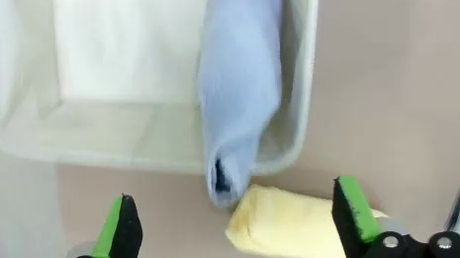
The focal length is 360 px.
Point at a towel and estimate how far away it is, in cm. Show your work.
Location: (240, 64)
Edges: (199, 68), (280, 69)
Size in pixels = sqrt((280 - 199)^2 + (69 - 68)^2) = 81 px
Physical size: about 6.6 cm
Depth = focal length * physical size / size in pixels = 360 * 6.6 / 81 = 29.3 cm
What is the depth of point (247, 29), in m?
0.285
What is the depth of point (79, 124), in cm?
35.9
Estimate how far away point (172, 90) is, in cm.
42.0
